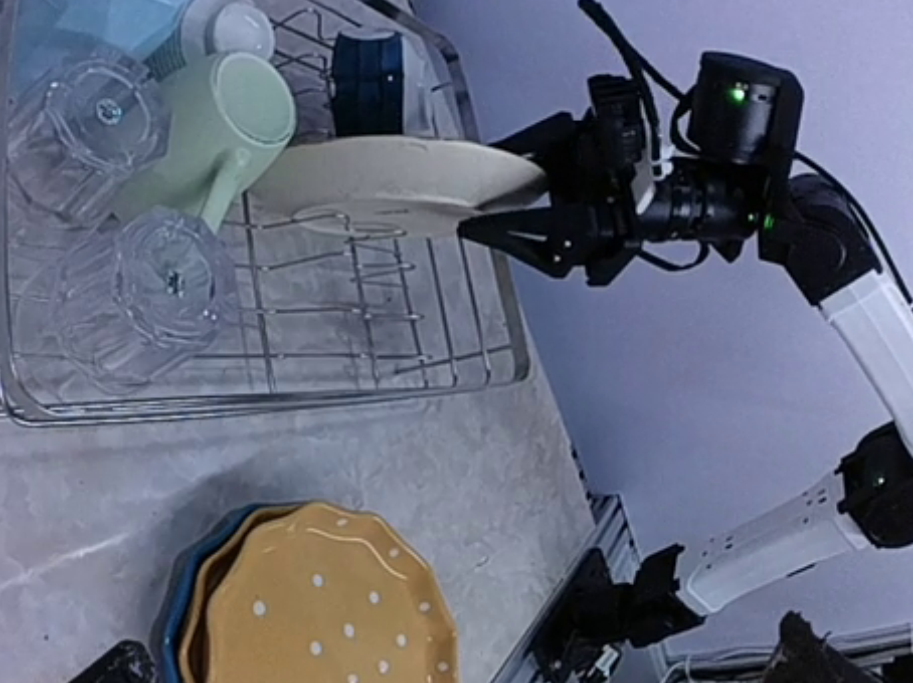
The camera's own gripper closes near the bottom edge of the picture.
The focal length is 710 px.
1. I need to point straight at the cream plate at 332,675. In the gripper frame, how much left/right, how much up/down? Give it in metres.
left: 0.071 metres, down: 0.265 metres
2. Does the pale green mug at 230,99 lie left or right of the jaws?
left
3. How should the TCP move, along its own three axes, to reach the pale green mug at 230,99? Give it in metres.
left: 0.109 metres, up: 0.046 metres, forward: 0.281 metres
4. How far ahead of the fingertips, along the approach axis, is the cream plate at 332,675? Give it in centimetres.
19.3 centimetres
